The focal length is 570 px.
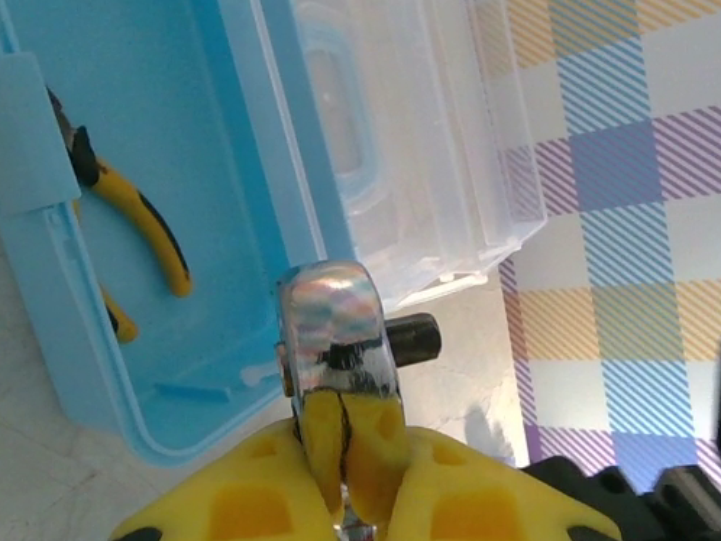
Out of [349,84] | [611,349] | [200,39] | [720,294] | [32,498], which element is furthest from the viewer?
[611,349]

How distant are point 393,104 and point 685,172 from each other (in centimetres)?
32.2

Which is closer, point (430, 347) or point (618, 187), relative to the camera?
point (430, 347)

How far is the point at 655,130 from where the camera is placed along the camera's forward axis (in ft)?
1.935

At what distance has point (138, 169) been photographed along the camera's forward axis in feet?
0.955

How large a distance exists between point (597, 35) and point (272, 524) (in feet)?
2.172

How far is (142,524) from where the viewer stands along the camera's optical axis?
6.4cm

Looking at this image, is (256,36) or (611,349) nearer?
(256,36)

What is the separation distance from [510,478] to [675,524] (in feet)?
0.325

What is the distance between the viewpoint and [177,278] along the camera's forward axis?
0.970ft

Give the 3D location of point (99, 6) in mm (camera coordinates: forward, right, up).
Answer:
(280, -132, 134)

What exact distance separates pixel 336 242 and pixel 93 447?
0.151 metres

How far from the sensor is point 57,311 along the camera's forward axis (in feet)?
0.716

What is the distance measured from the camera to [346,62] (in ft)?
1.455

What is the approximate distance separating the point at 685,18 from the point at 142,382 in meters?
0.596

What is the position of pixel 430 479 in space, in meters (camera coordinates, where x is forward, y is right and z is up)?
(0.074, 0.009, -0.027)

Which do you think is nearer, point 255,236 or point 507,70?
point 255,236

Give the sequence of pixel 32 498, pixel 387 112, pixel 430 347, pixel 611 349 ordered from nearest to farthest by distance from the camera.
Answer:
pixel 430 347 → pixel 32 498 → pixel 387 112 → pixel 611 349

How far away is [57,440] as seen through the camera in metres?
0.255

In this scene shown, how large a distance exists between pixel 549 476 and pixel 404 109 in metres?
0.412

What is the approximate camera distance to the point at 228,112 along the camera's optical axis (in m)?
0.337

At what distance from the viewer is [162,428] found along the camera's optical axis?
247mm

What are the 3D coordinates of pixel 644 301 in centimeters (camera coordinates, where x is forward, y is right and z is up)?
(62.8, 31.4, -3.4)
